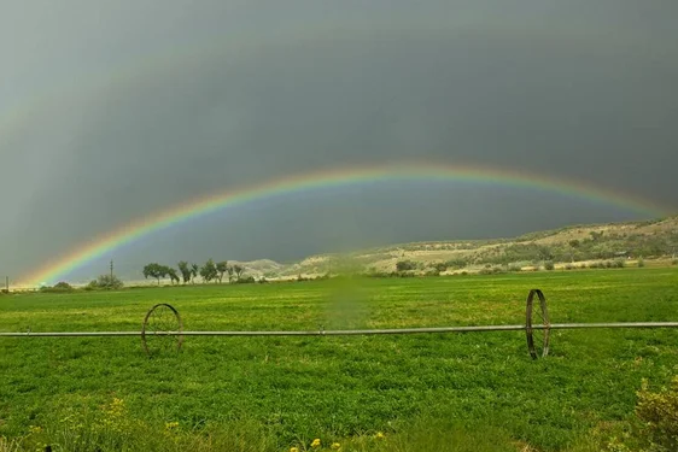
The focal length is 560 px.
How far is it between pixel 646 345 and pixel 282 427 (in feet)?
33.3

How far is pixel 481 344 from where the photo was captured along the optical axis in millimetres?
14655

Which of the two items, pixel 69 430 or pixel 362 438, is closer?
pixel 69 430

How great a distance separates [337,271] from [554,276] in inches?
2869

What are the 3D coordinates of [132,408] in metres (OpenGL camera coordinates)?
(-3.31, -2.92, -9.00)

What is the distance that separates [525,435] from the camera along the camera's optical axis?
659 centimetres

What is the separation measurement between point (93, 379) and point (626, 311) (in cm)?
1927

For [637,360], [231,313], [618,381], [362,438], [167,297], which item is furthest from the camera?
[167,297]

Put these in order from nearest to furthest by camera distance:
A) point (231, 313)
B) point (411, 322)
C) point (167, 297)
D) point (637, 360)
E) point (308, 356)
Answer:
point (637, 360) < point (308, 356) < point (411, 322) < point (231, 313) < point (167, 297)

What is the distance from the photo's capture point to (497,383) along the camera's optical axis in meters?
10.0

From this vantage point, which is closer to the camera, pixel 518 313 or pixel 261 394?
pixel 261 394

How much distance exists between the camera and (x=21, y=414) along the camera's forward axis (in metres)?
9.16

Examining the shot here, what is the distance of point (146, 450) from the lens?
4.28 meters

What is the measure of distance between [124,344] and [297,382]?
28.7ft

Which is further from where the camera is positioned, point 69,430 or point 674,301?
point 674,301

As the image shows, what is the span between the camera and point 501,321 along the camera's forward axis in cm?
2153

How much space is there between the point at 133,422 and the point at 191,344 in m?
11.6

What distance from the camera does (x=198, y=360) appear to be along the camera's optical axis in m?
13.5

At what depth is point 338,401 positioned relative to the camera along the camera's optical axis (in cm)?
901

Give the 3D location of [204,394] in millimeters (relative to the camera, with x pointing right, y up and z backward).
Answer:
(-2369, -2981, -9903)

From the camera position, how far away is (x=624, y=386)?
917 centimetres

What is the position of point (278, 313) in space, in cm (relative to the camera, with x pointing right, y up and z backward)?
(-327, -474, -3009)

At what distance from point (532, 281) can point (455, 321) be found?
42982 mm
